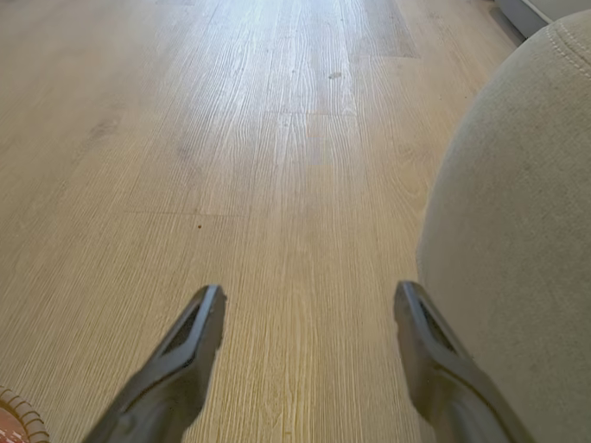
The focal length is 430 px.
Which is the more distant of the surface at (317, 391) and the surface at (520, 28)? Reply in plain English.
Of the pair the surface at (317, 391) and the surface at (520, 28), the one farther out is the surface at (520, 28).
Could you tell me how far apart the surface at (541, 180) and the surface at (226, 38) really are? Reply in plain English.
The 3D distance between the surface at (541, 180) and the surface at (226, 38) comes to 1038 mm.
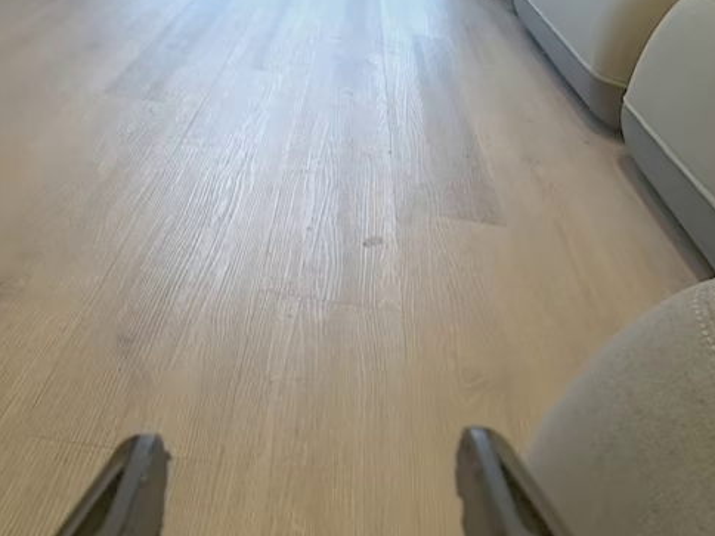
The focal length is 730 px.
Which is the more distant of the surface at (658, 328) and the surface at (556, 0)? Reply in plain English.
Of the pair the surface at (658, 328) and the surface at (556, 0), the one farther out is the surface at (556, 0).
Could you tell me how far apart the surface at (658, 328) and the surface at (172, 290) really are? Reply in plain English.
The 3D distance between the surface at (658, 328) and the surface at (172, 290) comes to 640 mm.
